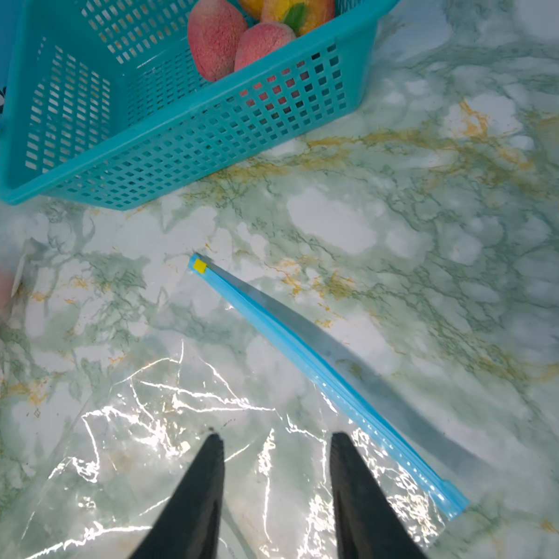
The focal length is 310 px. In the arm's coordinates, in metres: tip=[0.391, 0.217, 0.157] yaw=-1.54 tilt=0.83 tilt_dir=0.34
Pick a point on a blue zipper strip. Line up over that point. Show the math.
Blue zipper strip: pixel (285, 340)
Where the gripper would land: (332, 413)
Error right in the image ≈ -0.032 m
Error up in the image ≈ 0.048 m
Image right, in the arm's axes = (cos(yaw), sin(yaw)) = (cos(-1.54), sin(-1.54)) = (0.031, -1.000)
Image up, in the arm's axes = (-sin(yaw), cos(yaw)) = (1.000, 0.031)
Move = error right × image right + error up × image up = -0.032 × (0.031, -1.000) + 0.048 × (1.000, 0.031) = (0.047, 0.033) m
Goal = tip + move = (0.391, 0.217) + (0.047, 0.033) = (0.438, 0.250) m
Distance to move = √(0.047² + 0.033²) = 0.057 m
Already lined up (within 0.02 m)? 0.057 ≥ 0.02, so no
